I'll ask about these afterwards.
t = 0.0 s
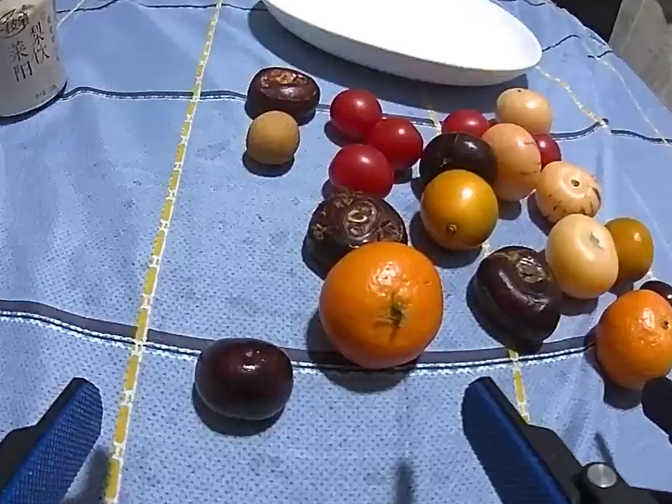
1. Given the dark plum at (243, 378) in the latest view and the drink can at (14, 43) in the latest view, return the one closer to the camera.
the dark plum
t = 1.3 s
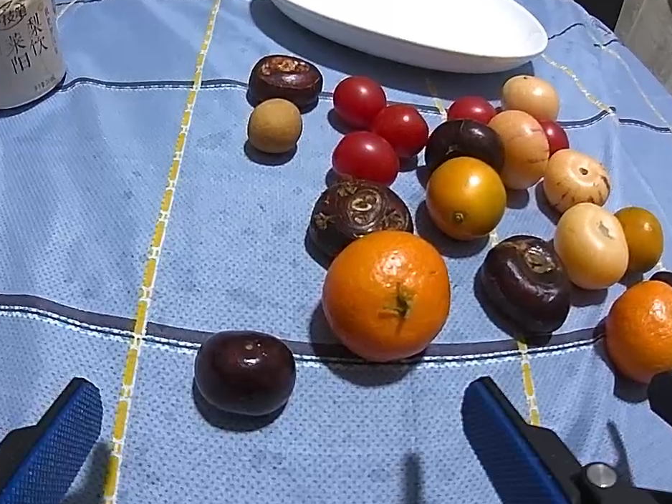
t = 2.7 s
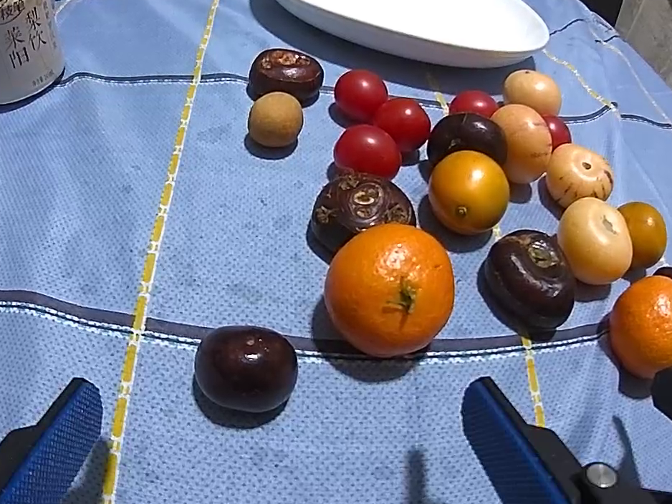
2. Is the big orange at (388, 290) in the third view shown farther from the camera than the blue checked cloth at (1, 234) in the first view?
no
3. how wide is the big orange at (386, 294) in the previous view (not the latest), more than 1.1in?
yes
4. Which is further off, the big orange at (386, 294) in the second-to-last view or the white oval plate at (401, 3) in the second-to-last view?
the white oval plate
